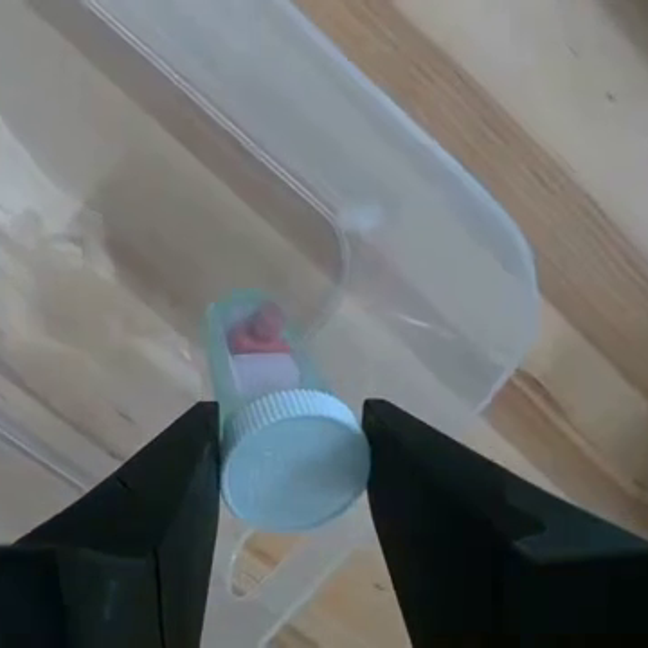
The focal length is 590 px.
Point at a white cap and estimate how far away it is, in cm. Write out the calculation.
Position in the image: (294, 443)
Edges: (296, 389), (296, 530)
Size in pixels = 530 − 389 = 141 px
Physical size ≈ 2.4 cm
Depth = focal length × physical size ÷ size in pixels = 590 × 2.4 ÷ 141 = 10.0 cm
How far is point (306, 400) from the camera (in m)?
0.095
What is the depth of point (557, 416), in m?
0.195
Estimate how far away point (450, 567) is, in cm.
7.0
